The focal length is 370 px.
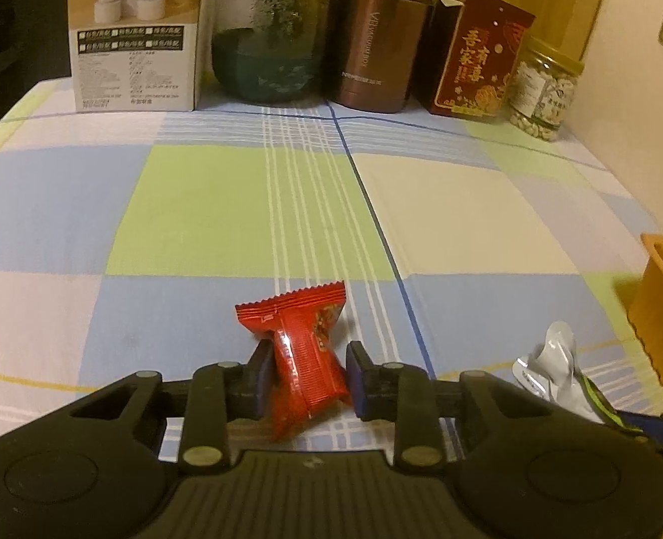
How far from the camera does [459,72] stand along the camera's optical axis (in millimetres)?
387

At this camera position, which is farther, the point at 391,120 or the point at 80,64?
the point at 391,120

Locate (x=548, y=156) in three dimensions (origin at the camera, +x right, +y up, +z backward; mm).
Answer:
(297, 149, -430)

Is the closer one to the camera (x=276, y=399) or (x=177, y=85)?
(x=276, y=399)

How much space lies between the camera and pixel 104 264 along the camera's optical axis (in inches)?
7.43

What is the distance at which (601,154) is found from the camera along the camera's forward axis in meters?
0.488

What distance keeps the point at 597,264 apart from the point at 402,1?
1.062 feet

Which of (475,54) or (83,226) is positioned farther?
(475,54)

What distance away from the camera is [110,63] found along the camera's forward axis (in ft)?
0.881

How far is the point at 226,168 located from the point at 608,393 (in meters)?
0.324

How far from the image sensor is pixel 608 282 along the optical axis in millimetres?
272

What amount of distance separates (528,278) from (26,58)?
70.2 cm

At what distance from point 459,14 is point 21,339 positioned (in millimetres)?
482

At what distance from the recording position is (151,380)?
88 mm

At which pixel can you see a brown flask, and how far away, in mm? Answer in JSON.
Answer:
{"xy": [380, 31], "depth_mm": 334}

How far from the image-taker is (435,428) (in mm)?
72

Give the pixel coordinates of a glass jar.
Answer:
(272, 36)

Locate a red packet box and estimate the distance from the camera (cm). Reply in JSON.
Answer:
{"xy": [478, 56], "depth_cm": 37.2}

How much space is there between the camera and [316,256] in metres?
0.229

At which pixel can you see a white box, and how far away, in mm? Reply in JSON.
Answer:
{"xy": [137, 26], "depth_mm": 250}

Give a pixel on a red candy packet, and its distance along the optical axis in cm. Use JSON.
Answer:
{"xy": [303, 348], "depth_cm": 14.3}

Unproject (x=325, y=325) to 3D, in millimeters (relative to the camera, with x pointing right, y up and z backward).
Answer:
(-2, -23, -157)
